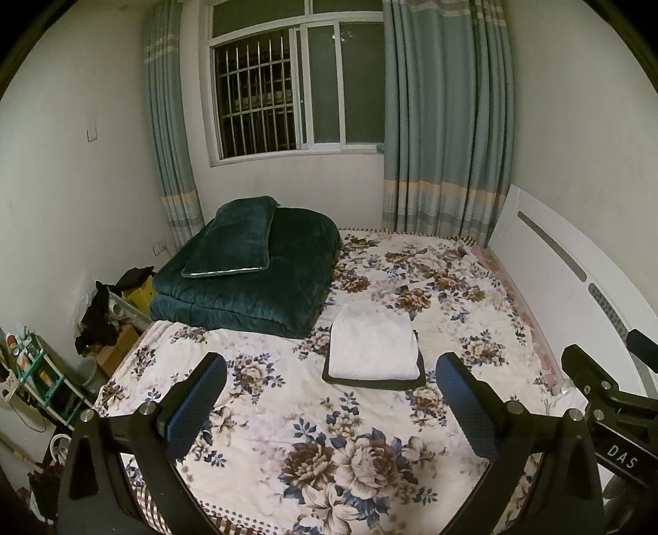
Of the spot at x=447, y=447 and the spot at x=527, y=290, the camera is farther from the spot at x=527, y=290.
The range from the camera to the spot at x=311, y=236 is 1.209 m.
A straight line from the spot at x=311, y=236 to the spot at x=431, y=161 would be 0.962 m long.
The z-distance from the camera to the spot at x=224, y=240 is 1.084 m.
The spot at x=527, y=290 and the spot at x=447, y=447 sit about 0.962 m from each other.
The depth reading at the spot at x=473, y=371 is 0.749 m.
